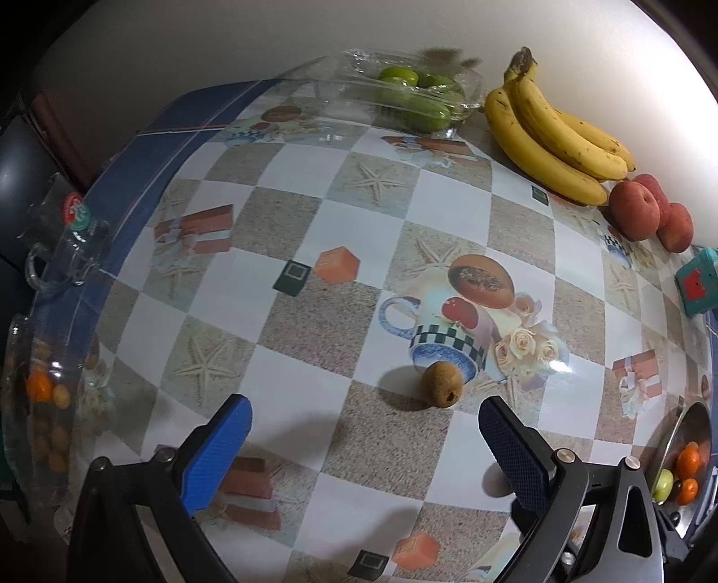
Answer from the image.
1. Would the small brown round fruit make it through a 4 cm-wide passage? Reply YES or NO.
YES
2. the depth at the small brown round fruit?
roughly 14.0 cm
